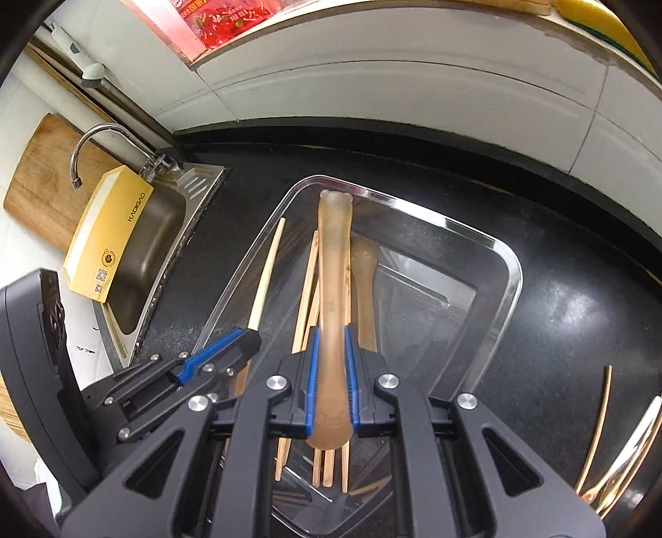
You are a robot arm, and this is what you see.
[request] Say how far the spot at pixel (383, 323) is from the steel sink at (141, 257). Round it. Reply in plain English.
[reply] Straight-line distance, the spot at pixel (383, 323) to the steel sink at (141, 257): 46 cm.
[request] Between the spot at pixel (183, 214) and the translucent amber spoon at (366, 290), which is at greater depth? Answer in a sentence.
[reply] Checking the spot at pixel (183, 214) against the translucent amber spoon at (366, 290), the farther from the camera turns out to be the spot at pixel (183, 214).
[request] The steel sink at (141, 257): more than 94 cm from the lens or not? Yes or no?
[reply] No.
